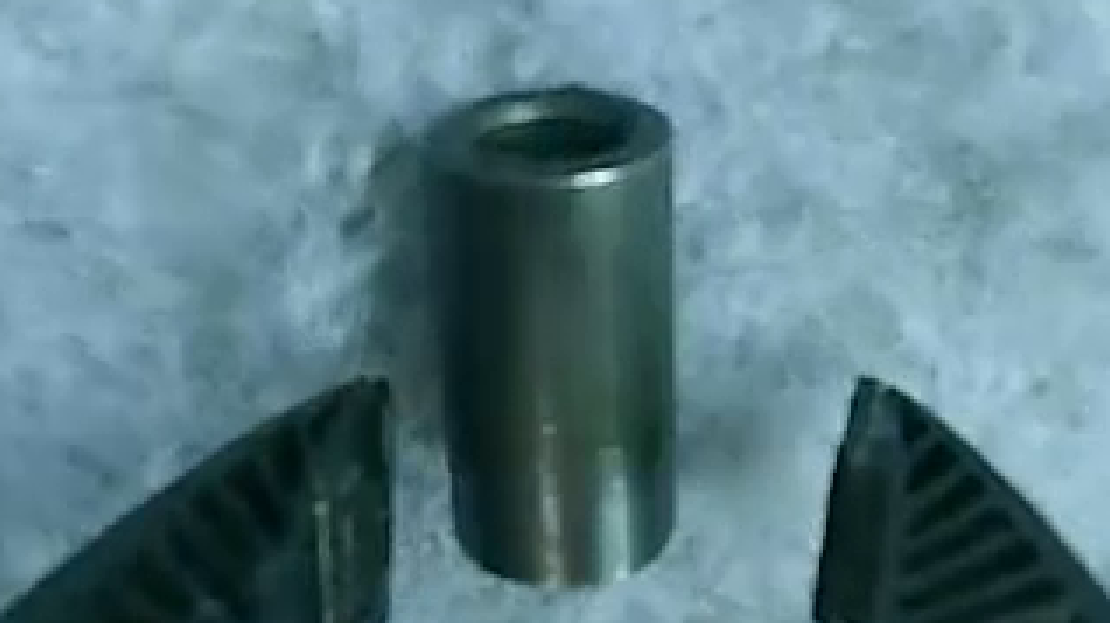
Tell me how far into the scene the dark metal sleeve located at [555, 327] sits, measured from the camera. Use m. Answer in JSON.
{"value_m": 0.110}

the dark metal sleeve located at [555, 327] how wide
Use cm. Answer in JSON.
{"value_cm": 1.8}

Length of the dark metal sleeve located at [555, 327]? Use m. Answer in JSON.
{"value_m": 0.039}

